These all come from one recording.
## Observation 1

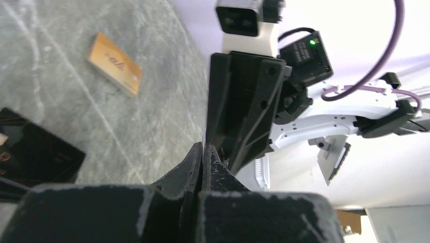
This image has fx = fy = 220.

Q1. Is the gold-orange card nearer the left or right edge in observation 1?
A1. Left.

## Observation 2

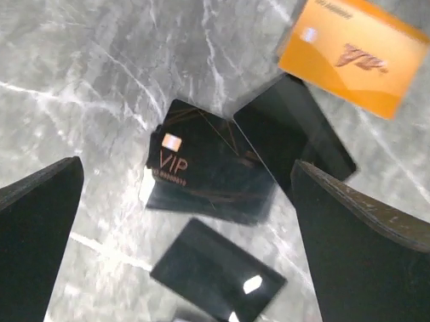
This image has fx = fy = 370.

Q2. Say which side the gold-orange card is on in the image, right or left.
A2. Right.

